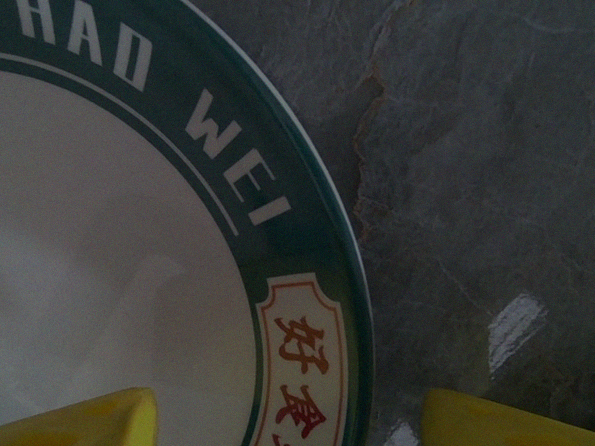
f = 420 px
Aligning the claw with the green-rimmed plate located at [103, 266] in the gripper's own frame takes 5 centimeters left and 2 centimeters up.
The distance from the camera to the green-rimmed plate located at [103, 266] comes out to 11 centimeters.
